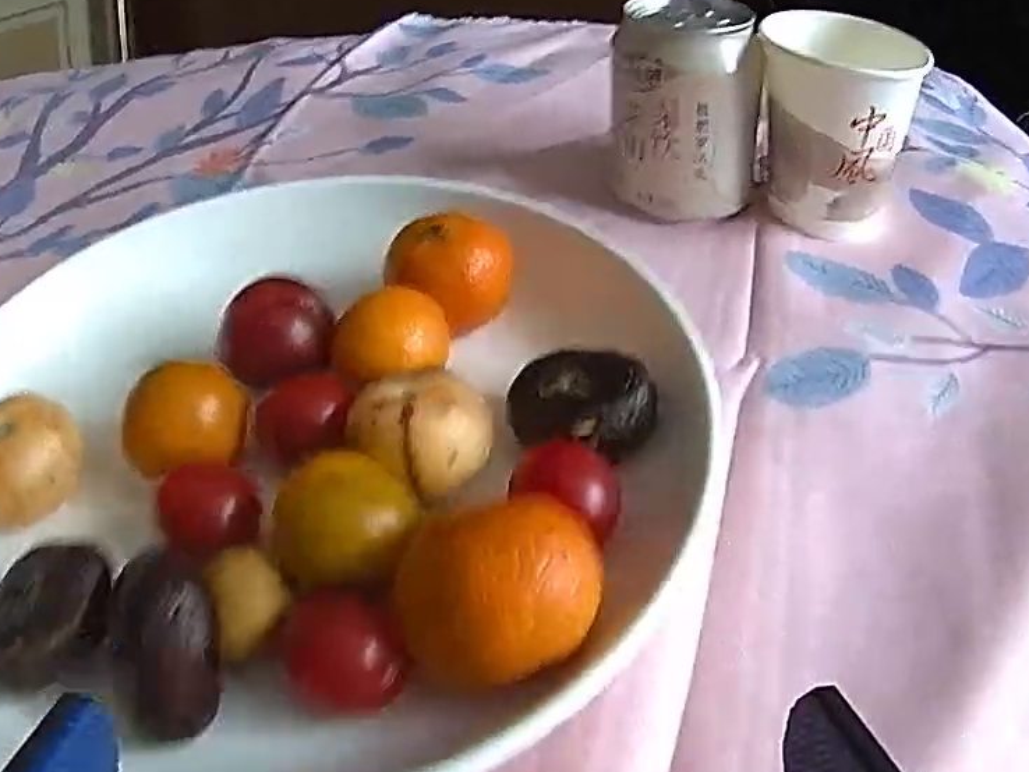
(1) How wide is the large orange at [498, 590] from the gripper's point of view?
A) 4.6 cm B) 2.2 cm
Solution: A) 4.6 cm
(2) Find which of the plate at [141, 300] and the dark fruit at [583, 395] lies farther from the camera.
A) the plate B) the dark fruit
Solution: A) the plate
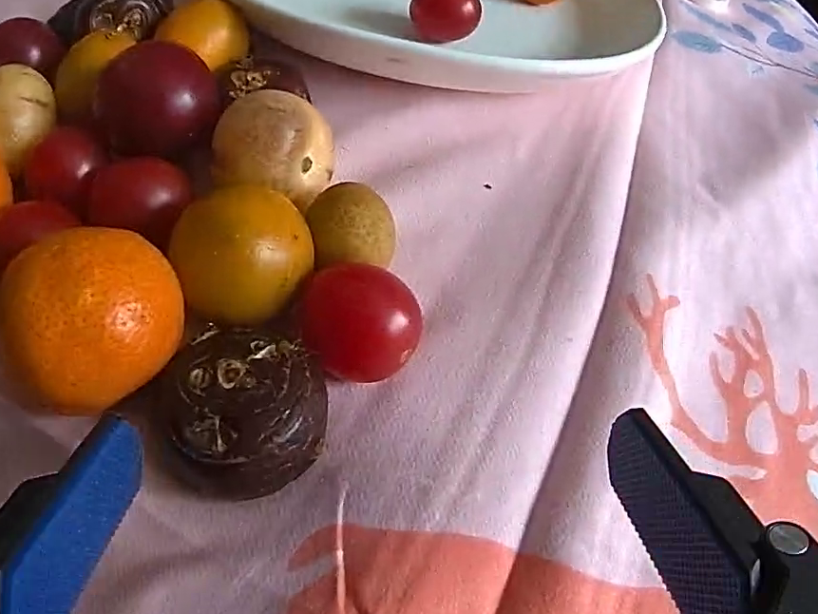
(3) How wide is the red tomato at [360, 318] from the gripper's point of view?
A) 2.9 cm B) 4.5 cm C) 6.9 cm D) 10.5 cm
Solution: A) 2.9 cm
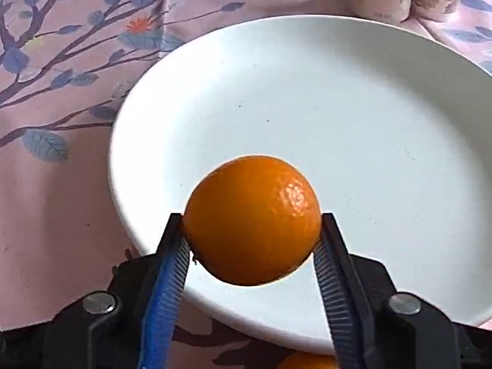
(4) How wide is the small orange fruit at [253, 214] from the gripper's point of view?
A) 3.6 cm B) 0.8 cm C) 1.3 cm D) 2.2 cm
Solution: A) 3.6 cm
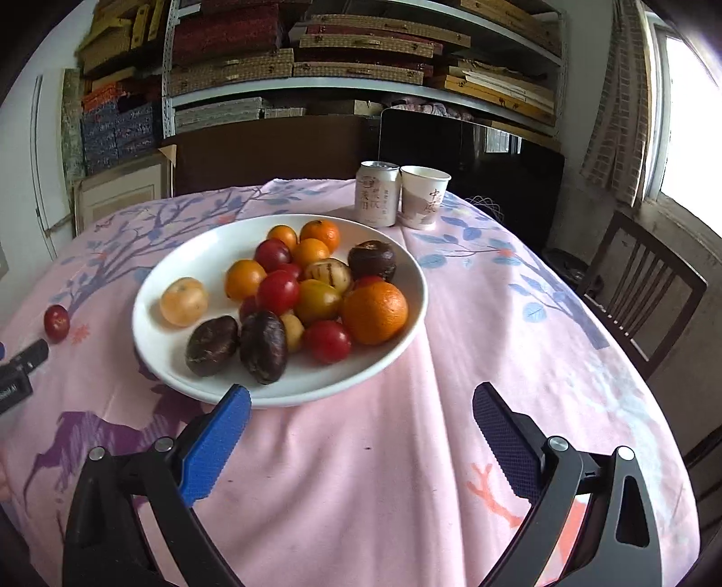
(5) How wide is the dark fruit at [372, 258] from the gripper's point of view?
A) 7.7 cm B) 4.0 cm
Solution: B) 4.0 cm
